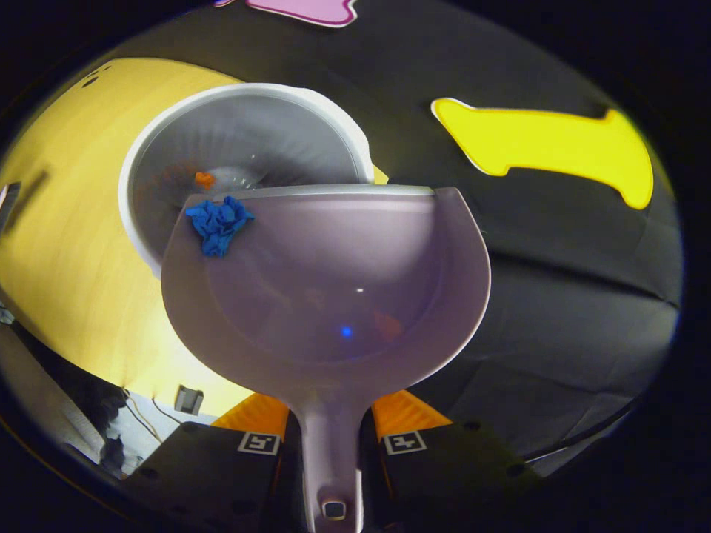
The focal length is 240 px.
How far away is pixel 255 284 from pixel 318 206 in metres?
0.079

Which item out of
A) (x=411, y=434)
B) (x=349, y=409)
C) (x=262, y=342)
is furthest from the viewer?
(x=262, y=342)

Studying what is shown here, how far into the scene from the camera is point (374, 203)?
16.5cm

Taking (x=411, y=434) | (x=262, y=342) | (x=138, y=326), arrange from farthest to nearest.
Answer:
(x=138, y=326)
(x=262, y=342)
(x=411, y=434)

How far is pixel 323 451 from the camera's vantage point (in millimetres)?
68

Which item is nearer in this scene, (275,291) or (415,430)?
(415,430)

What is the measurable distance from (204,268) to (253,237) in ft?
0.151

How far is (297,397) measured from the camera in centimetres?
9.8

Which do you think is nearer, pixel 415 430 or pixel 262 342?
pixel 415 430

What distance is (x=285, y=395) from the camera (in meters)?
0.098

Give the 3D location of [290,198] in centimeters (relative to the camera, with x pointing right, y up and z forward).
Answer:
(-4.6, 5.6, 15.9)

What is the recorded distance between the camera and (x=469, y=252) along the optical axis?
148 millimetres

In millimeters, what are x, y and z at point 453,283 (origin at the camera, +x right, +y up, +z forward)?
(67, -13, 152)

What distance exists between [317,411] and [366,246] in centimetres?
12.5

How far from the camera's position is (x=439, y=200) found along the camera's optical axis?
17.1 centimetres

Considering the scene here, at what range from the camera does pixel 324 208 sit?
0.162m

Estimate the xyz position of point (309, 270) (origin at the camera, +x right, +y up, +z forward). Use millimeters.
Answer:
(-33, -3, 168)

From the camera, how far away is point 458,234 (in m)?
0.157

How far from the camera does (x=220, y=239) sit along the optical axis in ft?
0.481

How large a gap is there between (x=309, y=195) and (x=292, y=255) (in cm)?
5.1

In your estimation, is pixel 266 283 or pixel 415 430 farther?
pixel 266 283

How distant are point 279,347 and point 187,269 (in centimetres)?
8.9

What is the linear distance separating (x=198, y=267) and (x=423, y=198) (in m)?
0.177
